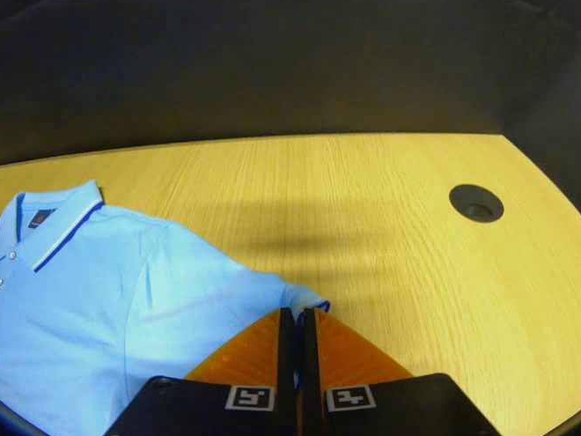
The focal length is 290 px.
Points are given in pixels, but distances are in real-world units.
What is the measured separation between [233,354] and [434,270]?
0.472 feet

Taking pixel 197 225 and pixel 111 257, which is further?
pixel 197 225

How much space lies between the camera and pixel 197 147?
0.29 m

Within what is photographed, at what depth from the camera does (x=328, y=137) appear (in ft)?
0.94

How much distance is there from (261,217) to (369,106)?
0.17 meters

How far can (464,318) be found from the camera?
145mm

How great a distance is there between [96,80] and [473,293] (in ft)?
1.27

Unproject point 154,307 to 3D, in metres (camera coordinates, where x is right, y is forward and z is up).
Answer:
(-0.087, 0.160, -0.069)

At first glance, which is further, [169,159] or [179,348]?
[169,159]

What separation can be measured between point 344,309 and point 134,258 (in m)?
0.15

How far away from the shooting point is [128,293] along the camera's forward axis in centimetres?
16.4

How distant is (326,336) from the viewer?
4.20 inches

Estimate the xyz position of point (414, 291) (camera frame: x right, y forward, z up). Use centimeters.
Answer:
(7.9, 16.5, -5.6)

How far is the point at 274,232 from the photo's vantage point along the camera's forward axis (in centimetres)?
21.1

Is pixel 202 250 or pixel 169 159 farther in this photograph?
pixel 169 159

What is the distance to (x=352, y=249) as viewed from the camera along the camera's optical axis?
19.4 centimetres

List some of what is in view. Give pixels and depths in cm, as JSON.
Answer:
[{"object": "shirt", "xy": [83, 301], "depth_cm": 15.1}]

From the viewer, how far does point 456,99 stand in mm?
241
